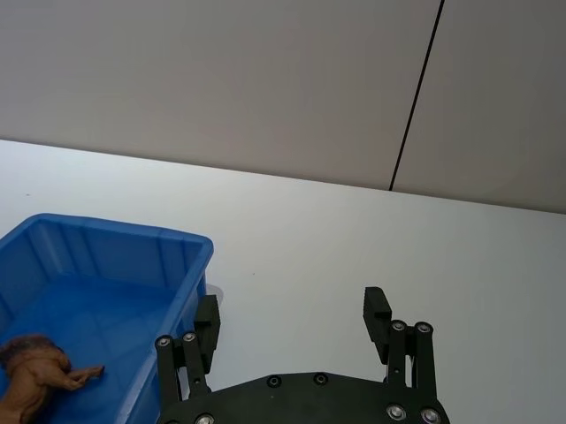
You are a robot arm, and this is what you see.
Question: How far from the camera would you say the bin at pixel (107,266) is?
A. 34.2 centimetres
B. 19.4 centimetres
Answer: A

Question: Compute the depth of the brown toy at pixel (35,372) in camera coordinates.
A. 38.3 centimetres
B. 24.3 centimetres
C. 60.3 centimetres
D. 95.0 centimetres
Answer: B

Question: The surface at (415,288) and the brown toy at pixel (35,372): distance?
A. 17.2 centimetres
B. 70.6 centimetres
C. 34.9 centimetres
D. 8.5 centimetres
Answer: C

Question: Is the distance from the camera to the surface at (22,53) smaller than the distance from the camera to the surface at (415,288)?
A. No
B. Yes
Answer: A

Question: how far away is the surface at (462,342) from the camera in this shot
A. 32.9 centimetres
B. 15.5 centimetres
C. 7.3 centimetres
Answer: A

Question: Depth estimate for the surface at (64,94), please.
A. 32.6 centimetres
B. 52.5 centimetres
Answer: B

